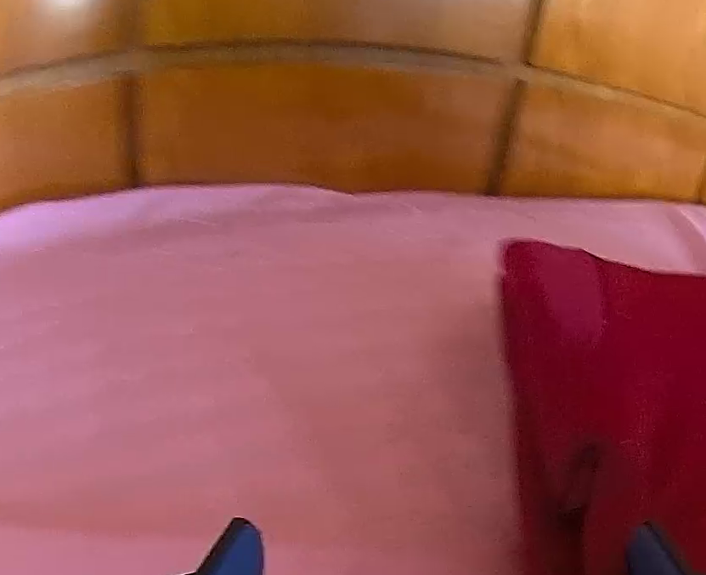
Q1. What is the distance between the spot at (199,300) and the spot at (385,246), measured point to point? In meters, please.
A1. Roughly 0.158 meters.

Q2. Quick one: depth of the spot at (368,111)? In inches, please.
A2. It's about 20.8 inches away.

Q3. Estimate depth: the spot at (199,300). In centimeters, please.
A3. I'd estimate 34.5 centimeters.

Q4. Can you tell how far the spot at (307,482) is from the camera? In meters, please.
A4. It's roughly 0.225 meters from the lens.

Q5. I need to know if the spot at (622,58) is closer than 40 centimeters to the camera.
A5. Nope

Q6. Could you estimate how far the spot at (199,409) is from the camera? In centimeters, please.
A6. I'd estimate 26.0 centimeters.

